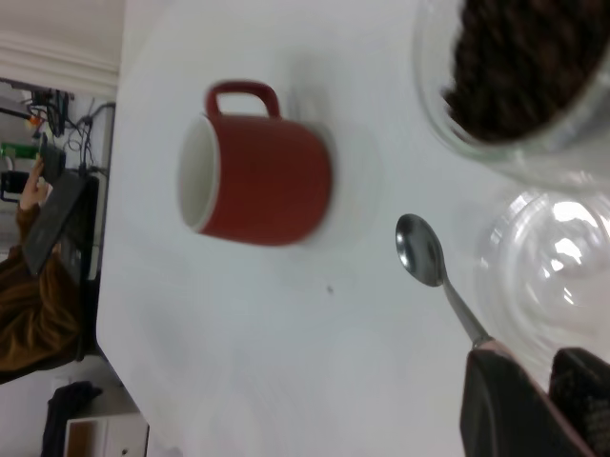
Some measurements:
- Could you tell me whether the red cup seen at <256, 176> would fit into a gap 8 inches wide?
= yes
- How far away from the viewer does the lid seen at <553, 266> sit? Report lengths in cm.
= 26
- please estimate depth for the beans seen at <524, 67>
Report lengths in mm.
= 191
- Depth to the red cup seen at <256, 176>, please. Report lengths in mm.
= 366
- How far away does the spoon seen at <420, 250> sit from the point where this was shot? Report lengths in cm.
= 20
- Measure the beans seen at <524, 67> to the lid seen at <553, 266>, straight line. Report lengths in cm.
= 10
